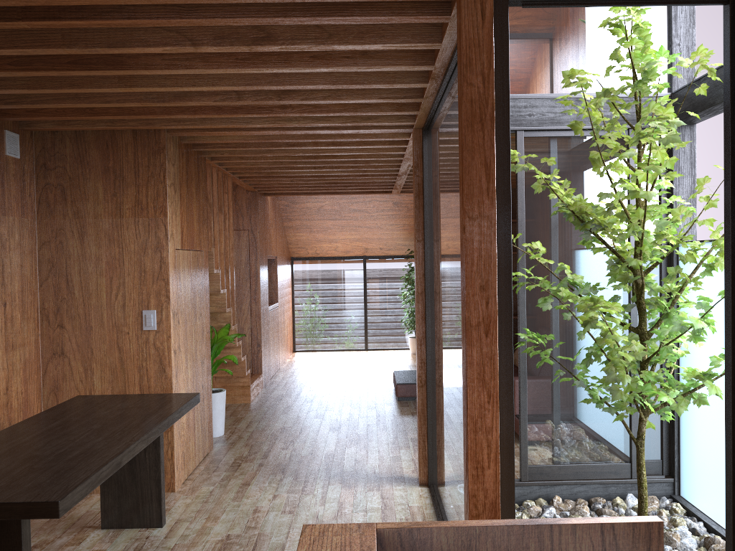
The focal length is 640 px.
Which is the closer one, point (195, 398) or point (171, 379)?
point (195, 398)

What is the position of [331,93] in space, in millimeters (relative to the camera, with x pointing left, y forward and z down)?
(243, 3307, -964)

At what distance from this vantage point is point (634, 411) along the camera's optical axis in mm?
3124

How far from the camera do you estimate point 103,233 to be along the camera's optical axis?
402 cm

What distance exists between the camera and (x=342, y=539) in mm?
1177

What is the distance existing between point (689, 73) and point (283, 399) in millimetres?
4812

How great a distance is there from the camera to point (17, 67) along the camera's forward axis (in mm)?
2730

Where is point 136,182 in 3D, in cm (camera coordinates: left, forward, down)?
(153, 402, -61)

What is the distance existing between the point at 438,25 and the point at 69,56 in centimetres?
158

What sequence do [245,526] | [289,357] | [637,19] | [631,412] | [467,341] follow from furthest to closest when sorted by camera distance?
[289,357] > [245,526] > [631,412] > [637,19] > [467,341]

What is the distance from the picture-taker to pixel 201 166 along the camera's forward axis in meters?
4.86

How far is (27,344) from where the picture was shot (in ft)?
12.7

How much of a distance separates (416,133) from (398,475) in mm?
2277

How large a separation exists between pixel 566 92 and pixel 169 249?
2.73 metres

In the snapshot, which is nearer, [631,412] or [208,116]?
[631,412]

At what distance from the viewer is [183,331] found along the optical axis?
4.31 meters

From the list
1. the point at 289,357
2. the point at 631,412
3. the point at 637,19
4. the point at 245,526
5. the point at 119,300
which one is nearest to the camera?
the point at 637,19

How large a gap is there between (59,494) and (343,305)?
27.6ft

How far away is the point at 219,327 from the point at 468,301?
4217 millimetres

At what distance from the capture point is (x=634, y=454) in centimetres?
413

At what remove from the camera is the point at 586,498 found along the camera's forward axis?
413 cm

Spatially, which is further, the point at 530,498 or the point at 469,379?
the point at 530,498

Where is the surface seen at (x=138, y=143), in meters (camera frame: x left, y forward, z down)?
(1.51, 4.01, -0.85)
